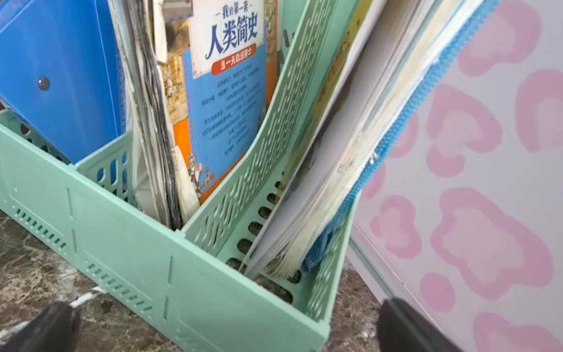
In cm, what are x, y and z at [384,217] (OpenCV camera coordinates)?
(11.3, 4.1, 39.8)

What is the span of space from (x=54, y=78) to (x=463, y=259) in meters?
0.374

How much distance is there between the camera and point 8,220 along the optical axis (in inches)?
8.96

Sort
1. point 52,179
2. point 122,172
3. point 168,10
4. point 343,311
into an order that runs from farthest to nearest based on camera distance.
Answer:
point 343,311 > point 122,172 > point 52,179 > point 168,10

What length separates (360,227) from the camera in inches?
16.67

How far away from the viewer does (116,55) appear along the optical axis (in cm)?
22.9

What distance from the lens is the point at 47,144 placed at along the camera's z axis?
205mm

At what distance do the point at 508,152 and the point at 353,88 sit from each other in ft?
0.659

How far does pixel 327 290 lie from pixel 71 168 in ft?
0.530

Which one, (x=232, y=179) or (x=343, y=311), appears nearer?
(x=232, y=179)

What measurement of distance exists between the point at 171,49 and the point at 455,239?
1.006 ft

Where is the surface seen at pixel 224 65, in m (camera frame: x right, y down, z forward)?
(-0.041, -0.072, 0.211)

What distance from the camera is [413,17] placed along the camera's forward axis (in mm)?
140

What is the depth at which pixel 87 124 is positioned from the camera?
222 millimetres

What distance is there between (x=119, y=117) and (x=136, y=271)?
131 mm

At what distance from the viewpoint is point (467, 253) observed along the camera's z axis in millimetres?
334

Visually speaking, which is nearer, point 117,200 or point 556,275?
point 117,200

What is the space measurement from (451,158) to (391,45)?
0.707 ft

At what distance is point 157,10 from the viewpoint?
134 mm

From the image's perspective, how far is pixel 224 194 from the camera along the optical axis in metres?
0.214

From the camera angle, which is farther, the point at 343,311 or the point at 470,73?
the point at 470,73

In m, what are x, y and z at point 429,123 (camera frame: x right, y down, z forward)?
(0.142, -0.051, 0.342)

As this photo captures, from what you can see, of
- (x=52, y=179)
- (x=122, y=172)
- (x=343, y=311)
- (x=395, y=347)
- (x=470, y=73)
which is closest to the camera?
(x=395, y=347)
